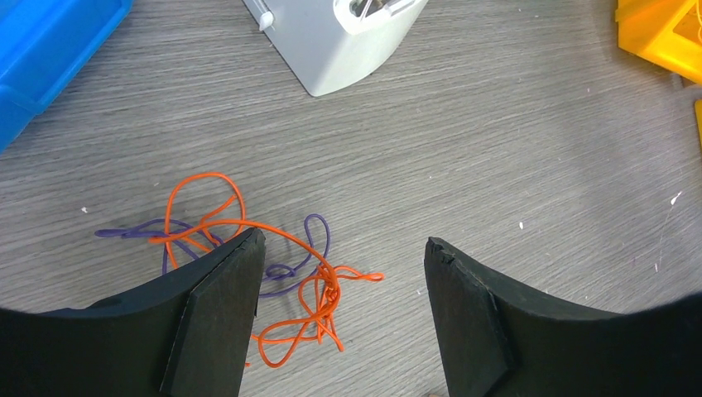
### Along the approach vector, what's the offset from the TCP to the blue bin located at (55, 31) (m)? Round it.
Around 0.07 m

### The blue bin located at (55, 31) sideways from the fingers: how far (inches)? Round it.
5 in left

